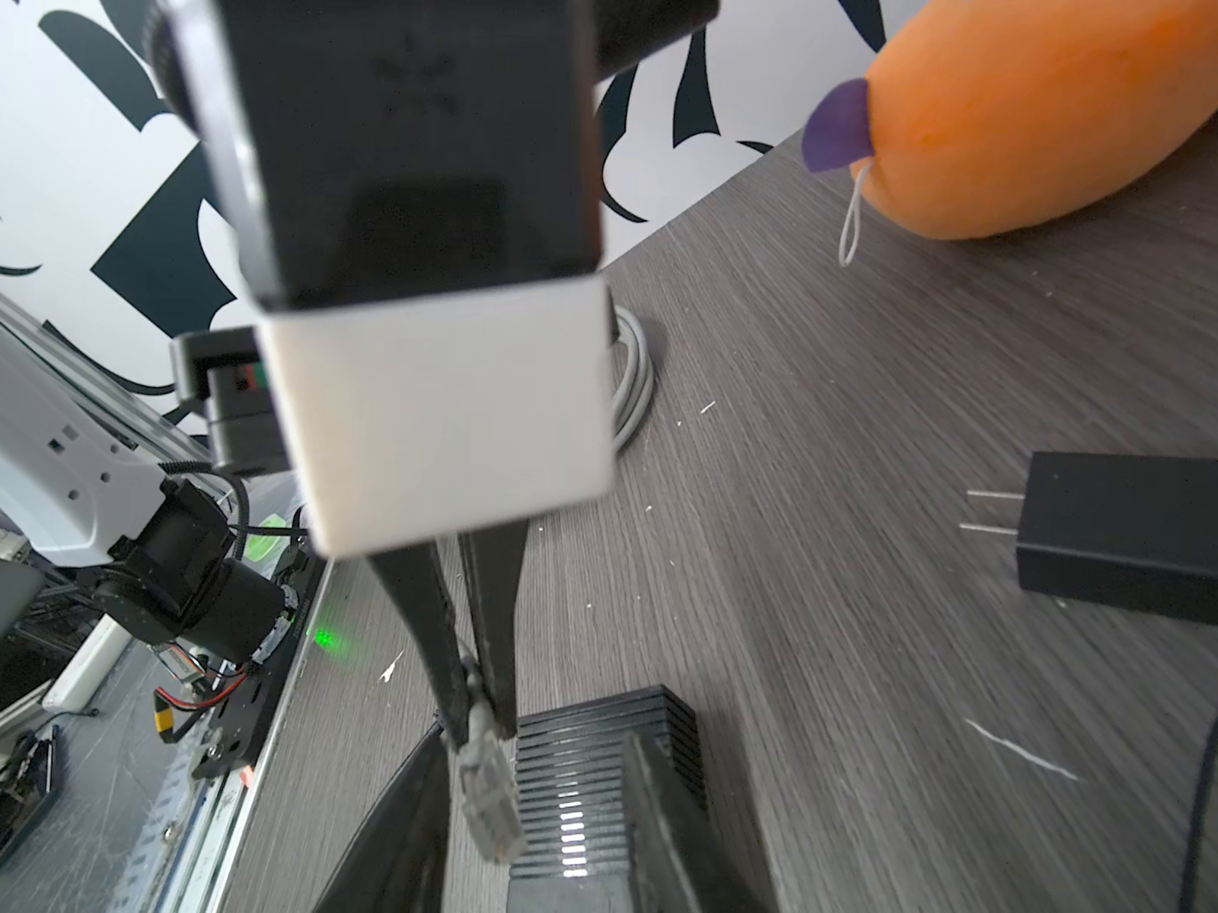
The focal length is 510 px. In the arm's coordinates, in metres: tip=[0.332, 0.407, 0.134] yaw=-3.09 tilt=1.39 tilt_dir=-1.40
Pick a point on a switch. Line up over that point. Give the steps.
Switch: at (598, 759)
Where the gripper would land: (739, 899)
Offset right in the image ≈ -0.030 m
Offset up in the image ≈ 0.037 m
Image right, in the arm's axes = (cos(yaw), sin(yaw)) = (cos(-3.09), sin(-3.09)) = (-0.999, -0.052)
Image up, in the arm's axes = (-sin(yaw), cos(yaw)) = (0.052, -0.999)
Move = offset right * image right + offset up * image up = -0.030 * (-0.999, -0.052) + 0.037 * (0.052, -0.999) = (0.032, -0.035) m
New position = tip + move = (0.332, 0.407) + (0.032, -0.035) = (0.364, 0.372) m
Length of the move = sqrt(0.032^2 + (-0.035)^2) = 0.047 m
Lined up before moving (within 0.02 m)? 0.047 >= 0.02, so no
